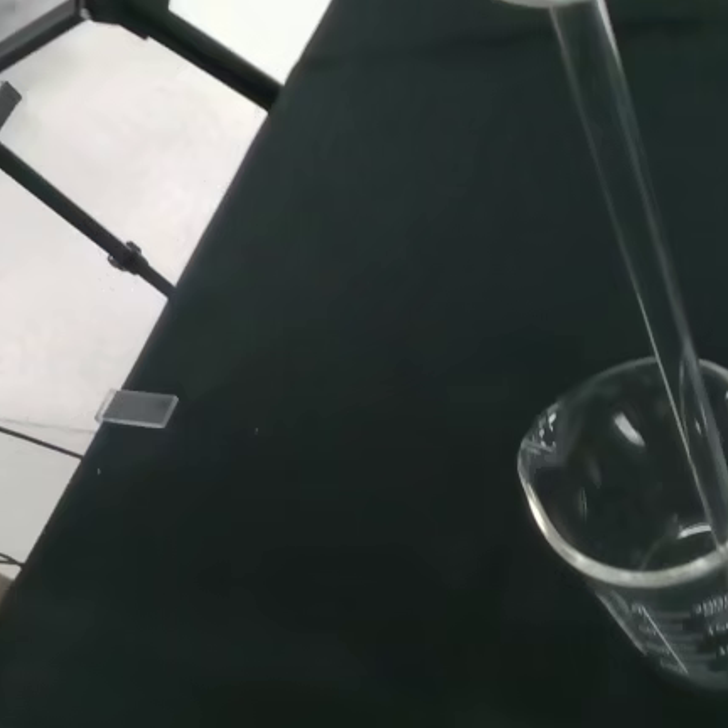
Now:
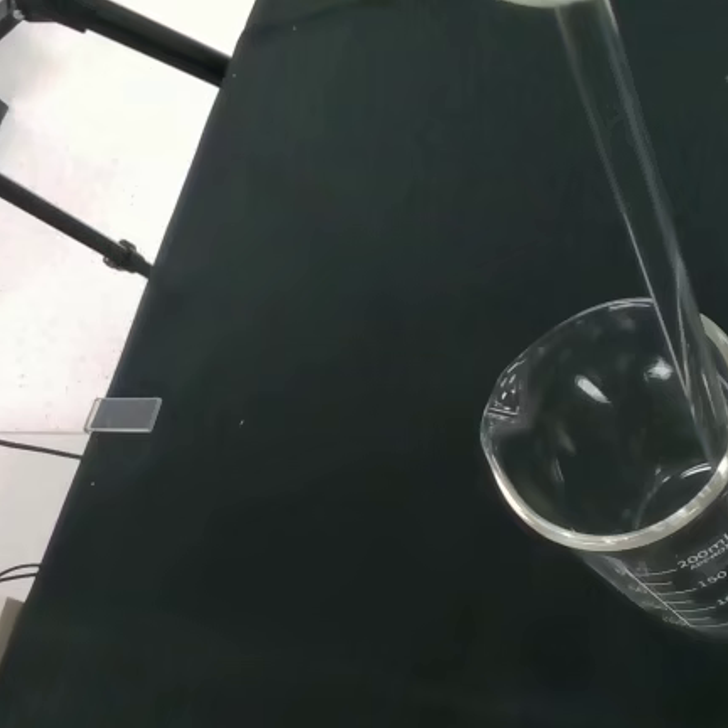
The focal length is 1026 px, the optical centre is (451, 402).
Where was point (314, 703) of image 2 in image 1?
[301, 710]
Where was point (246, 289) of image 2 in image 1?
[275, 302]
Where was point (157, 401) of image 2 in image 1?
[173, 400]
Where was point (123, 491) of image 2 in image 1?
[130, 482]
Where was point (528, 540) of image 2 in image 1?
[533, 569]
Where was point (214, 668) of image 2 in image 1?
[204, 665]
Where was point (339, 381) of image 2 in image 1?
[359, 402]
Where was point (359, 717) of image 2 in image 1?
[346, 727]
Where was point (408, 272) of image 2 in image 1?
[438, 306]
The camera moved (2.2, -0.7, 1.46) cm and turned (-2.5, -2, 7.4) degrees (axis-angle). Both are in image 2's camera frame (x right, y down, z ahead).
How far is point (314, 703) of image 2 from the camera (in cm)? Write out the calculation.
In image 1: (301, 710)
Lens distortion: small
With the camera's turn undone = (301, 710) rotated by (2.5, 2, -7.4) degrees = (376, 675)
Shift in x = 376 - 314 = 62 px
Pixels from centre = 376 - 451 = -75 px
Depth = (focal length · move right - pixels from centre · move ahead) / shift = (1026 · 2.2 - (-75) · 1.46) / 62 = (2257.2 - (-109.5)) / 62 = 2366.7 / 62 = 38.2 cm
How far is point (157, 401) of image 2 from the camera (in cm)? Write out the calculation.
In image 1: (173, 400)
Lens distortion: small
With the camera's turn undone = (173, 400) rotated by (2.5, 2, -7.4) degrees = (210, 389)
Shift in x = 210 - 157 = 53 px
Pixels from centre = 210 - 451 = -241 px
Depth = (focal length · move right - pixels from centre · move ahead) / shift = (1026 · 2.2 - (-241) · 1.46) / 53 = (2257.2 - (-351.86)) / 53 = 2609.06 / 53 = 49.2 cm
